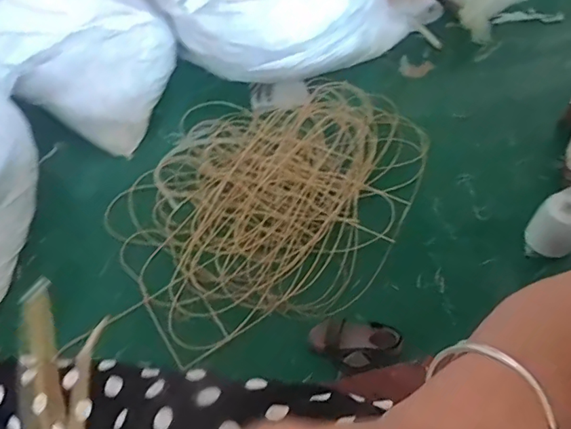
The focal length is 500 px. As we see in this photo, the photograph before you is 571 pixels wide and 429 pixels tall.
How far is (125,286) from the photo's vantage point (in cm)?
144.3

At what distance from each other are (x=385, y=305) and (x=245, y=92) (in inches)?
38.88

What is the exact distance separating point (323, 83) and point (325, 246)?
69.4 centimetres

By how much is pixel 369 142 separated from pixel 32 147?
3.634ft

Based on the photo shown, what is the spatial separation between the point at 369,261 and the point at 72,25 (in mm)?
1257

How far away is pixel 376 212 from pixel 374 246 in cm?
11.8

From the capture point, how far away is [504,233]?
1.490 m

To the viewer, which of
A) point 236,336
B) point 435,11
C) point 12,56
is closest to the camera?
point 236,336

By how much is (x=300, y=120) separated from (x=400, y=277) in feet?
2.143

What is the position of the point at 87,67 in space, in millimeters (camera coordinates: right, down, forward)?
(-702, -520, 1766)

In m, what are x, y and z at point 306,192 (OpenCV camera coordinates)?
(0.066, -0.069, 1.552)

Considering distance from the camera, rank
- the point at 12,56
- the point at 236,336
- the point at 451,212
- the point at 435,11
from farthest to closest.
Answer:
the point at 435,11, the point at 12,56, the point at 451,212, the point at 236,336

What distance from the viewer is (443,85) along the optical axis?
2.034m

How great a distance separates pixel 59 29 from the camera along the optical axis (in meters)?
1.685

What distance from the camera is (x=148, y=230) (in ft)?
5.093

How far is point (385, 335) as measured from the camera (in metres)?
1.288

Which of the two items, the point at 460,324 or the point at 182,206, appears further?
the point at 182,206

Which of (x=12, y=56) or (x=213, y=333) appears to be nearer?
(x=213, y=333)

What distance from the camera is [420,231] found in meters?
1.464

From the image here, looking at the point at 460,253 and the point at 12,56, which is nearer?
the point at 460,253

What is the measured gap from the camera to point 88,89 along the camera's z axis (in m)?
1.814

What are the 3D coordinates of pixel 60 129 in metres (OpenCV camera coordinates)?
(-0.850, -0.322, 1.888)

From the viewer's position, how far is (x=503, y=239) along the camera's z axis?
1486 mm
